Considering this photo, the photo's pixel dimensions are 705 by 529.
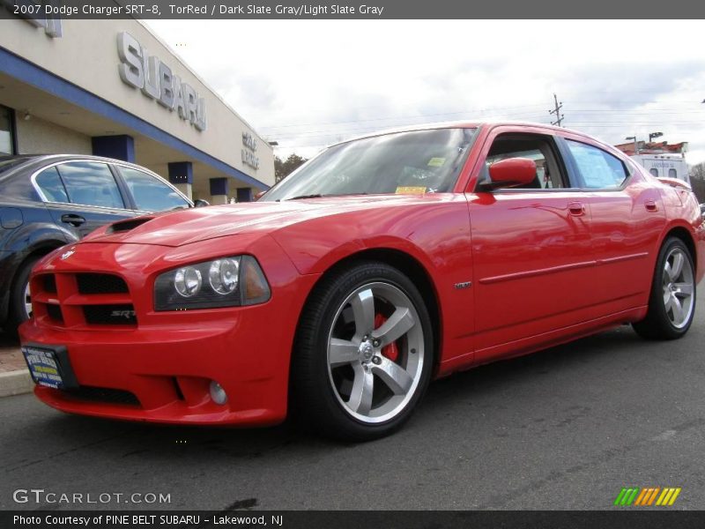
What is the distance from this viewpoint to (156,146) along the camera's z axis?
17344mm

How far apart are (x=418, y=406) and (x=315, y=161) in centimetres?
192

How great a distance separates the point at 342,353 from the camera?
103 inches

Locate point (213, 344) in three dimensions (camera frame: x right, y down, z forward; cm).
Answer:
(-52, 30, 230)

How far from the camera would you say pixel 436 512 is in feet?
6.81

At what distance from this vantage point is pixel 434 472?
2.40 m

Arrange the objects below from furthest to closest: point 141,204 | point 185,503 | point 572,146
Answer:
point 141,204, point 572,146, point 185,503

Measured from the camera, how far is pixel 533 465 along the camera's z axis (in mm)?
2447

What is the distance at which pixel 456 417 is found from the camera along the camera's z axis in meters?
3.07

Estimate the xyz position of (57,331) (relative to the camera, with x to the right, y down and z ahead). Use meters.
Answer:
(-1.27, 0.29, 2.67)

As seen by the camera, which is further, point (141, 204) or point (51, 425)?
point (141, 204)

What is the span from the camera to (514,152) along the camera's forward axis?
4.04 meters

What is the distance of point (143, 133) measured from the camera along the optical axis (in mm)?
15172

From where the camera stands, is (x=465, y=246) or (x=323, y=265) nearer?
(x=323, y=265)

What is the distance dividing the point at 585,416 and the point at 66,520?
2.33 metres

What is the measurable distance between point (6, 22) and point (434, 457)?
10.0m

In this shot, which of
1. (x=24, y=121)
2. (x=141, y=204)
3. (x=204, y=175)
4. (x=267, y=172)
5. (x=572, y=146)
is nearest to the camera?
(x=572, y=146)

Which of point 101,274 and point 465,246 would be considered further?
point 465,246

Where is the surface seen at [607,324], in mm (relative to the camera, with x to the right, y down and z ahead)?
(1741, 412, 4219)

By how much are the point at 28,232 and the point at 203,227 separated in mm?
2389

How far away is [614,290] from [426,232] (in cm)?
183

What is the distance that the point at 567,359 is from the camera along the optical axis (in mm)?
4301

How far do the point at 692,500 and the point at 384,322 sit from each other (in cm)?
137
